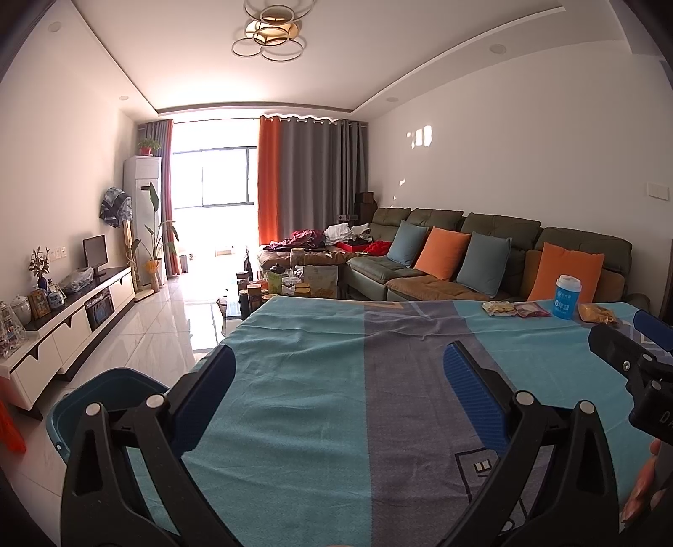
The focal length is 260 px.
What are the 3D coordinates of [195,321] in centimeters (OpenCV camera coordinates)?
(-121.8, 42.5, 191.6)

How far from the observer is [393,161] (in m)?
3.178

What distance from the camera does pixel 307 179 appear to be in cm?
359.7

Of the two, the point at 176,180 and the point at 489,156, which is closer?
the point at 489,156

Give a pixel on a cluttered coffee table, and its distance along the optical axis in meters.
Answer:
[289, 282], 1.226 meters

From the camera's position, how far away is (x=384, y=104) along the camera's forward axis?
114.58 inches

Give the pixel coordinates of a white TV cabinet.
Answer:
[62,323]

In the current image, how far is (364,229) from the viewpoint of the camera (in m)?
3.199

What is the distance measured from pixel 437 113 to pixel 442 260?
1.683 m

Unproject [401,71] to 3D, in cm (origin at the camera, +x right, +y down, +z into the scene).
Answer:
(63.8, -206.6, 204.4)

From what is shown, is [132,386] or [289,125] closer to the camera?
[132,386]

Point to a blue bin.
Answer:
(105, 392)

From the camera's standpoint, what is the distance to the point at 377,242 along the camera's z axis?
2750 millimetres

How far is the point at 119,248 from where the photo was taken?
219.9 centimetres

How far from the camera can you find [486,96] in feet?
5.251

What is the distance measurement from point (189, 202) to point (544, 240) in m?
4.226

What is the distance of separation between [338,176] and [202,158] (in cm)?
214.2

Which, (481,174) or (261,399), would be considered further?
(481,174)

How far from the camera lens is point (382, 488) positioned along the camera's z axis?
0.126 meters

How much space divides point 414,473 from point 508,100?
7.733ft
